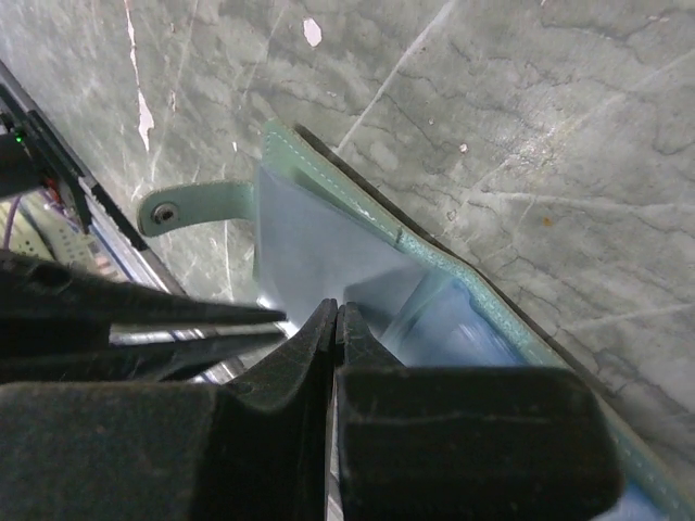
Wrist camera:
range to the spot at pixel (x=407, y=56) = 4 inches.
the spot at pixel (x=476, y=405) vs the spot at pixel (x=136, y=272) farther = The spot at pixel (x=136, y=272).
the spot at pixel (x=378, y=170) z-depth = 5 inches.
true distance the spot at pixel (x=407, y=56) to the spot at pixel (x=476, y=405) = 3 inches.
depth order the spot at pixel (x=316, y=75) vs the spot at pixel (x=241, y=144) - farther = The spot at pixel (x=241, y=144).
